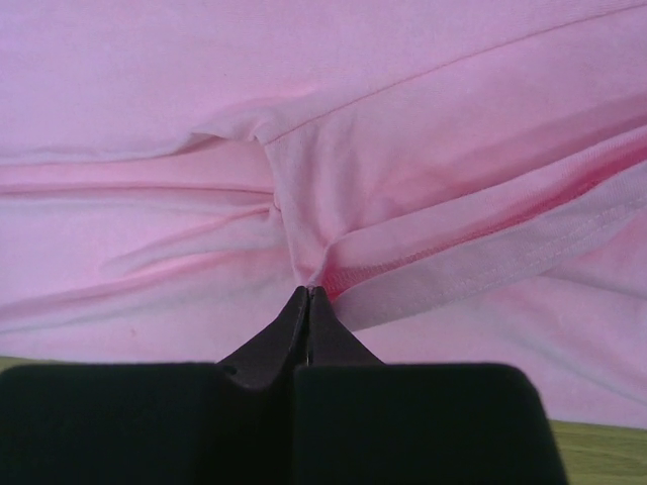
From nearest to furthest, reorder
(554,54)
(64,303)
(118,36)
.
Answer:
(554,54), (118,36), (64,303)

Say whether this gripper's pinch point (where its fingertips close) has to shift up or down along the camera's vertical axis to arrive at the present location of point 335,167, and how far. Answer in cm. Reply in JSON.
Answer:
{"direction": "up", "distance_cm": 5.0}

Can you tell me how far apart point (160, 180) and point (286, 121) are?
79 millimetres

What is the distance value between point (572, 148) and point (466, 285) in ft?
0.200

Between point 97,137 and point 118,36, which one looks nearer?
point 118,36

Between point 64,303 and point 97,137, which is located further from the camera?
point 64,303

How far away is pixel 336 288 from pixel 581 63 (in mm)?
115

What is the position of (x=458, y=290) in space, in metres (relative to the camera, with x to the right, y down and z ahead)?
(0.051, 0.018, 0.153)

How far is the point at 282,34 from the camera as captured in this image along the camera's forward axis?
147 millimetres

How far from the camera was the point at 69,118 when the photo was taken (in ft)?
0.643

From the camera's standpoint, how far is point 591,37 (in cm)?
12.1

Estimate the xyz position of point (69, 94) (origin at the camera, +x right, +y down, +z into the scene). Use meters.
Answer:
(-0.125, -0.073, 0.191)

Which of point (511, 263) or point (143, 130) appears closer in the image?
point (511, 263)

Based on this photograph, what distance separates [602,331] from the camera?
15.9 centimetres

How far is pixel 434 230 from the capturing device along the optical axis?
0.152m

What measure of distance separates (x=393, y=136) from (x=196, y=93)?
0.087 meters

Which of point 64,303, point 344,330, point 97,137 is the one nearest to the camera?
point 344,330

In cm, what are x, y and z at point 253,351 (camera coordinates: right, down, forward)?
(-1.6, 2.4, 8.8)

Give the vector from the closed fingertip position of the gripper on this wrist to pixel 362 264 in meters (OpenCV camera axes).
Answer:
(0.021, -0.012, 0.011)

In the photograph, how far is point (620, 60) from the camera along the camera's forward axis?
0.123 metres

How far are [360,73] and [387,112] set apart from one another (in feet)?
0.056

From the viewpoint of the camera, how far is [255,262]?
0.189 m

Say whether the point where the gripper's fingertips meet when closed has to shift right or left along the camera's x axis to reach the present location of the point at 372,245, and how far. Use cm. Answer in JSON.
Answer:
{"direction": "right", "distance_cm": 2.4}

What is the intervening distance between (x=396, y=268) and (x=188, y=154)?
0.357ft

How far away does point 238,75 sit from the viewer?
0.160m

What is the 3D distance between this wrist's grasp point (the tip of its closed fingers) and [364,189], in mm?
48

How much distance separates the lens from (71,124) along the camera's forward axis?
0.197 meters
